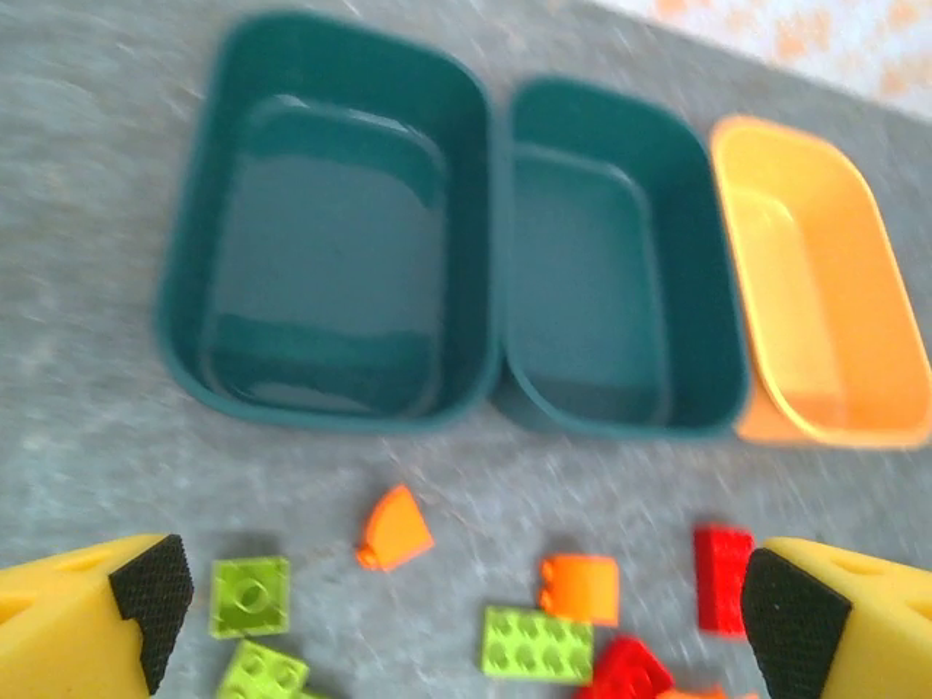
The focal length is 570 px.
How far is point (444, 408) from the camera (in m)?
0.32
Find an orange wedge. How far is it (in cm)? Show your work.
Pixel: (393, 529)
Edge pixels: (374, 507), (403, 562)
Size in pixels = sqrt((403 - 374)**2 + (562 - 507)**2) = 62 px
Physical size ~ 3.0 cm
Depth = focal length * physical size / size in pixels = 570 * 3.0 / 62 = 27.6 cm
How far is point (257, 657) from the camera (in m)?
0.26
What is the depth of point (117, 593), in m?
0.08
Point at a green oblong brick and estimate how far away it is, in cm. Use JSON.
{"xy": [536, 645], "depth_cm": 30.8}
